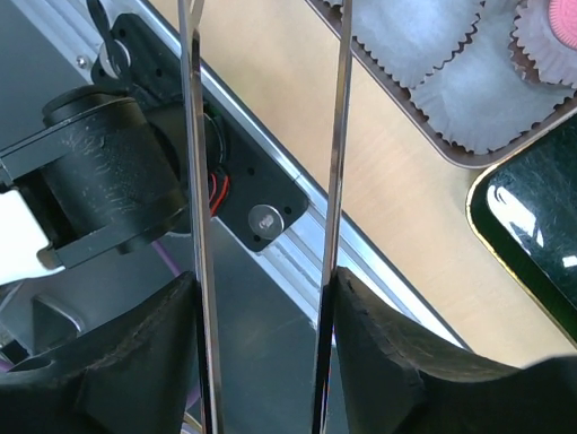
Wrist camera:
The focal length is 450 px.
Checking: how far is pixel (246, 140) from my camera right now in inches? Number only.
12.7
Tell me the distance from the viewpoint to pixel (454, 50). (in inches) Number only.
9.2
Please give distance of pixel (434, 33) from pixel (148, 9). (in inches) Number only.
7.8
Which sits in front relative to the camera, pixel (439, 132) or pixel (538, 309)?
pixel (439, 132)
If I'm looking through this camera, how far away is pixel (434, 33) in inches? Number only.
9.3
